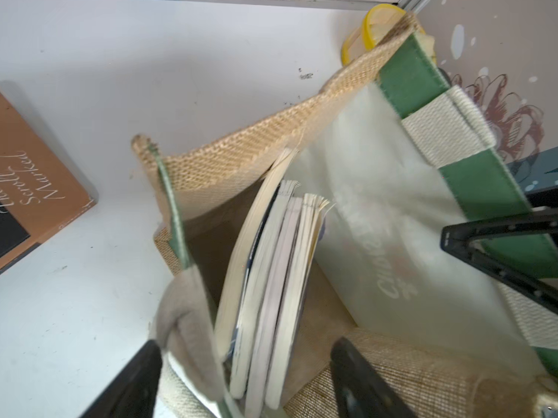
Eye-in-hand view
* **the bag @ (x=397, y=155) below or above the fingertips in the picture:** Above.
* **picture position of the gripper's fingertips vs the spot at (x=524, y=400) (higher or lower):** Higher.
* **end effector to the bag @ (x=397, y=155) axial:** 13 centimetres.
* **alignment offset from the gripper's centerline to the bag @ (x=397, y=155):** 12 centimetres to the right, 3 centimetres up.
